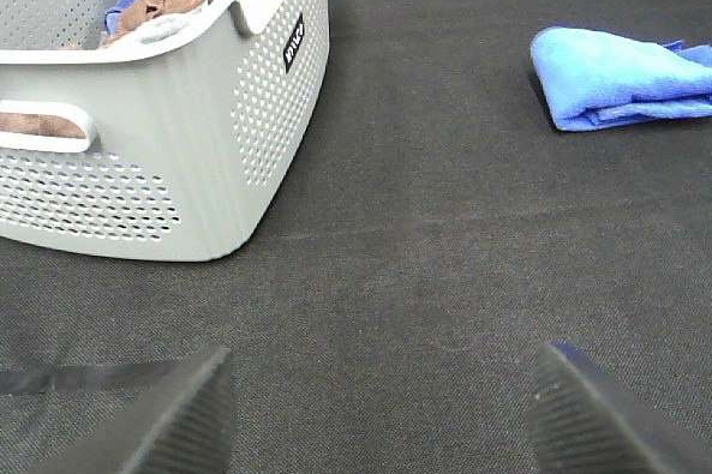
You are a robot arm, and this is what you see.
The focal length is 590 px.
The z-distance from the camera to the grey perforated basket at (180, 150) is 0.360 metres.
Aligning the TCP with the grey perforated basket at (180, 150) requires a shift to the left.
